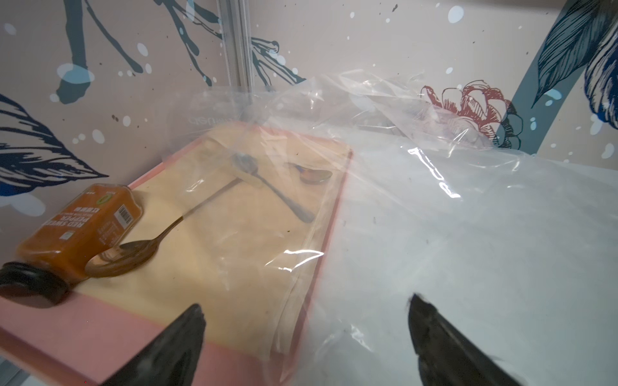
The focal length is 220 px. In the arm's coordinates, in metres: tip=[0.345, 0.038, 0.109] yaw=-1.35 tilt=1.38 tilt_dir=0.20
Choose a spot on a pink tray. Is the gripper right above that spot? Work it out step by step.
Pink tray: pixel (84, 330)
Going straight down, the gripper lands at: (299, 380)
Error right in the picture ≈ -0.168 m
Error up in the picture ≈ 0.026 m
Picture right, in the arm's axes = (cos(yaw), sin(yaw)) = (cos(-1.35), sin(-1.35)) = (0.219, -0.976)
Picture up, in the arm's axes = (-sin(yaw), cos(yaw)) = (0.976, 0.219)
Move = error right × picture right + error up × picture up = -0.168 × (0.219, -0.976) + 0.026 × (0.976, 0.219) = (-0.011, 0.170) m
Target = tip + move = (0.345, 0.038) + (-0.011, 0.170) = (0.334, 0.208) m
Distance to move = √((-0.011)² + 0.170²) = 0.170 m
Lined up (within 0.02 m)? 0.170 ≥ 0.02, so no
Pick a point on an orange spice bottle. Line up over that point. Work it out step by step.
Orange spice bottle: pixel (80, 227)
Going straight down, the gripper lands at: (299, 380)
Error right in the picture ≈ -0.203 m
Error up in the picture ≈ 0.093 m
Picture right, in the arm's axes = (cos(yaw), sin(yaw)) = (cos(-1.35), sin(-1.35)) = (0.219, -0.976)
Picture up, in the arm's axes = (-sin(yaw), cos(yaw)) = (0.976, 0.219)
Move = error right × picture right + error up × picture up = -0.203 × (0.219, -0.976) + 0.093 × (0.976, 0.219) = (0.046, 0.218) m
Target = tip + move = (0.345, 0.038) + (0.046, 0.218) = (0.391, 0.256) m
Distance to move = √(0.046² + 0.218²) = 0.223 m
Lined up already (within 0.02 m)? 0.223 ≥ 0.02, so no
